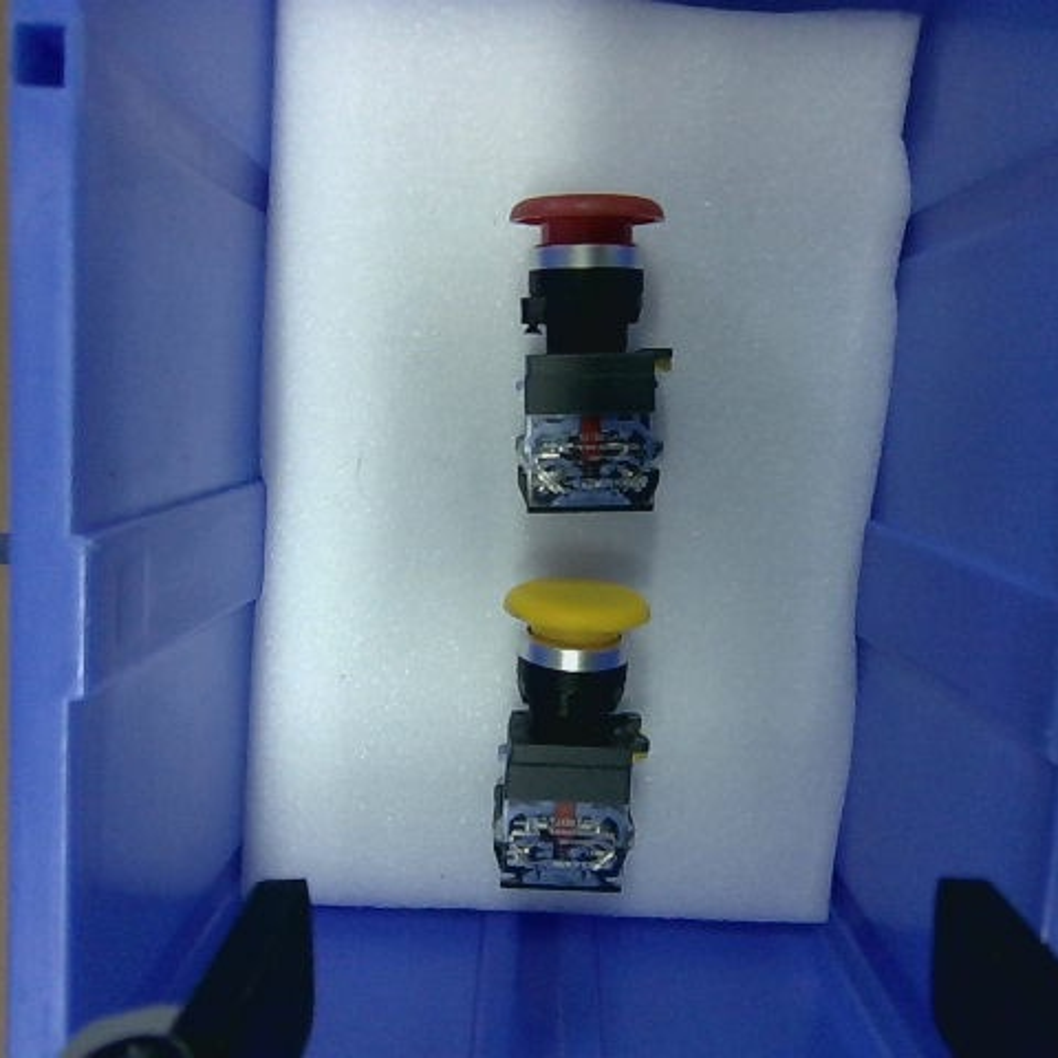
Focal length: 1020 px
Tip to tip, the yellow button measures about 4 cm.
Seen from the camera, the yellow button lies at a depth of 26 cm.
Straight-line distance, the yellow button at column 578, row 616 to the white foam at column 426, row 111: 14 cm.
